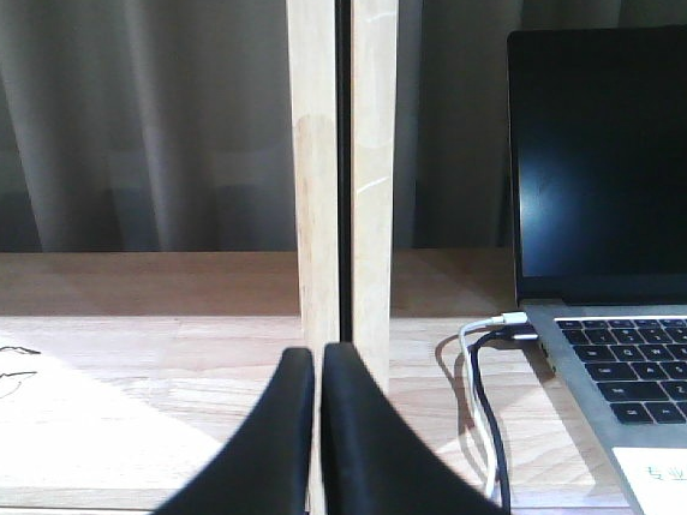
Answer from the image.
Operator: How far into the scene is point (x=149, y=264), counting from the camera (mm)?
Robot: Point (x=149, y=264) sits about 580 mm away.
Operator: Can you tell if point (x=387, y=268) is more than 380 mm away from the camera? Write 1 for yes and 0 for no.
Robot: 0
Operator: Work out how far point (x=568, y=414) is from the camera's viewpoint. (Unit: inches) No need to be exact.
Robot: Around 15 in.
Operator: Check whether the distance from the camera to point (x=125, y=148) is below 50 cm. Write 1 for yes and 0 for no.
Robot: 0
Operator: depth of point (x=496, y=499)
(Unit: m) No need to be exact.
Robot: It's roughly 0.33 m from the lens.
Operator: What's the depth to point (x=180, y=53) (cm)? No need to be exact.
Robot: I'd say 59 cm.
